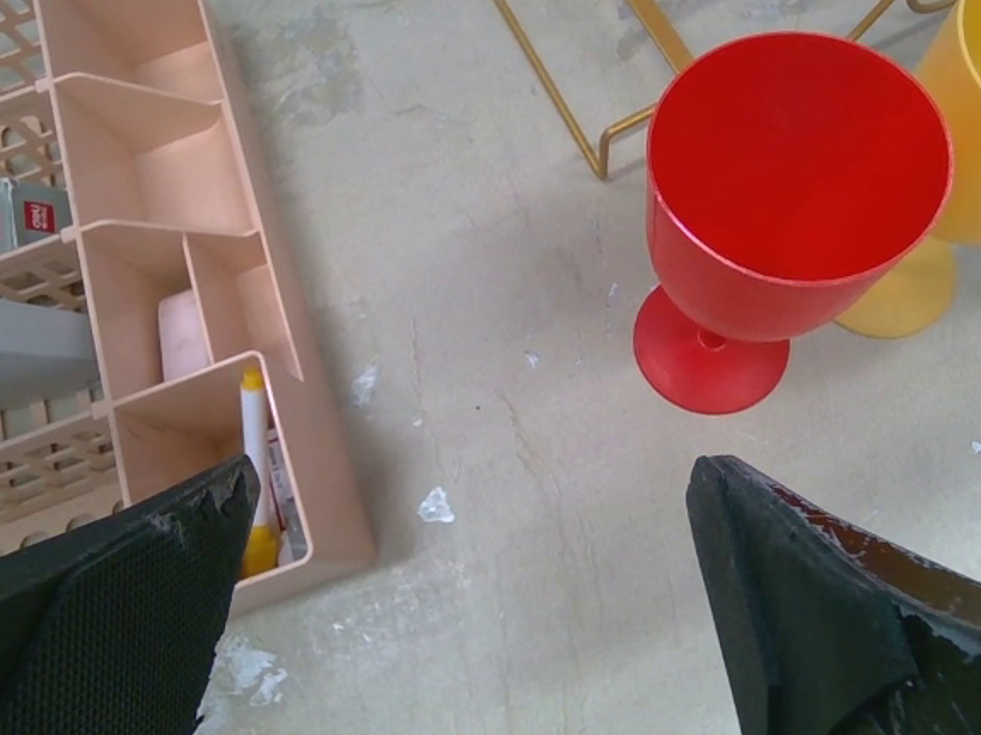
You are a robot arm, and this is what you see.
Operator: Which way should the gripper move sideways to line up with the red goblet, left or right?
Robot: right
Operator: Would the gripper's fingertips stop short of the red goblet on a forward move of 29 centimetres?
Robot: No
